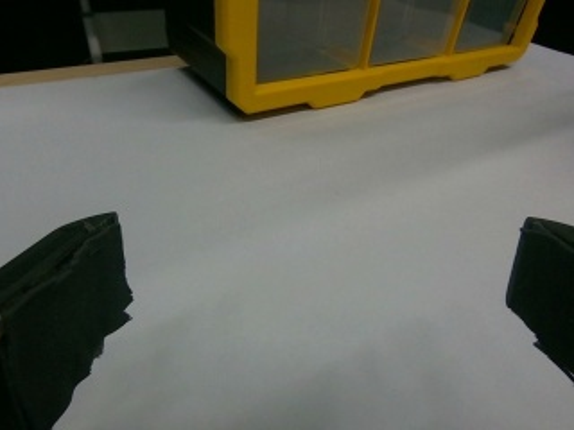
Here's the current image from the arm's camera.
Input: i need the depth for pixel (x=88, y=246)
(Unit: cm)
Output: Approximately 7.6 cm.
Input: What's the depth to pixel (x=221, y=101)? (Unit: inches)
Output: Approximately 13.4 in.
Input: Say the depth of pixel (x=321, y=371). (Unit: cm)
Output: Approximately 15.2 cm.
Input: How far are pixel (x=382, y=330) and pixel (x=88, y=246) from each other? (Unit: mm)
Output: Approximately 131 mm.
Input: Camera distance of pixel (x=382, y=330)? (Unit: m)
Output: Approximately 0.169 m.
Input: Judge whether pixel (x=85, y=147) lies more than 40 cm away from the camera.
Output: No.
